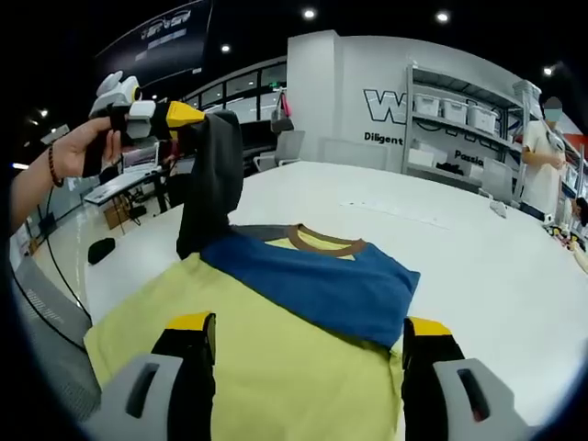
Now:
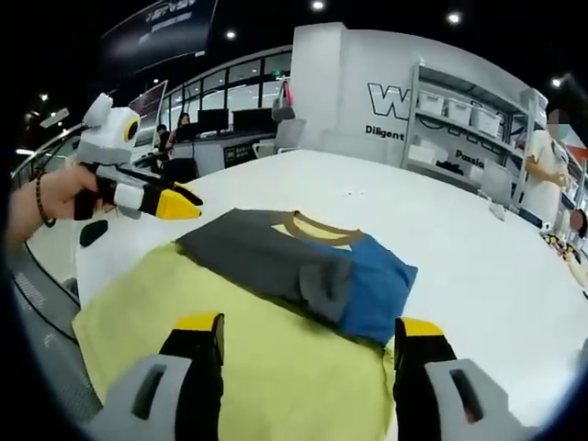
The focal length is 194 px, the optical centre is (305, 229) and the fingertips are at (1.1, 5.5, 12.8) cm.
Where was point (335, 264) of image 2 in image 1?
[340, 273]
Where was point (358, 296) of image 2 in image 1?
[363, 302]
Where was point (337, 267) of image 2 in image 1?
[342, 276]
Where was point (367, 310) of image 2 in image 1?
[372, 315]
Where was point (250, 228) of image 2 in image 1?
[256, 242]
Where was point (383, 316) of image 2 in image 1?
[388, 320]
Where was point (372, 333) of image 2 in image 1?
[378, 337]
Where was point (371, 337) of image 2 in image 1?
[377, 341]
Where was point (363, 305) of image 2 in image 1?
[368, 310]
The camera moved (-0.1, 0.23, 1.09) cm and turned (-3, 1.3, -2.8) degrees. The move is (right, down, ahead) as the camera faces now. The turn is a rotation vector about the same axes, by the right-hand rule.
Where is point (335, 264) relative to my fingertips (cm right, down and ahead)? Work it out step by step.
In image 1: (340, 273)
Lens distortion: small
Without the rotation = (340, 273) rotated by (3, -1.3, 2.8) degrees = (333, 264)
Disparity in x = 333 - 335 = -2 px, too small to triangulate
Depth by eye ~ 24.8 cm
Right of the camera = (x - centre x) * depth / focal length = (335 - 305) * 24.8 / 194 = 3.8 cm
Down from the camera = (y - centre y) * depth / focal length = (264 - 229) * 24.8 / 194 = 4.5 cm
Offset = (right, down, depth) - fingertips = (3.8, 4.5, 24.8) - (1.1, 5.5, 12.8) = (2.7, -1.0, 12.0) cm
Would the fingertips close on that exact spot? no
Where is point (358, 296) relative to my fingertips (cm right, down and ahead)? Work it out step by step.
In image 1: (363, 302)
Lens distortion: small
Without the rotation = (363, 302) rotated by (3, -1.3, 2.8) degrees = (354, 293)
Disparity in x = 354 - 358 = -4 px, too small to triangulate
Depth by eye ~ 20.1 cm
Right of the camera ~ 5.9 cm
Down from the camera ~ 7.4 cm
Offset = (right, down, depth) - fingertips = (5.9, 7.4, 20.1) - (1.1, 5.5, 12.8) = (4.8, 1.9, 7.3) cm
Would the fingertips close on that exact spot? no
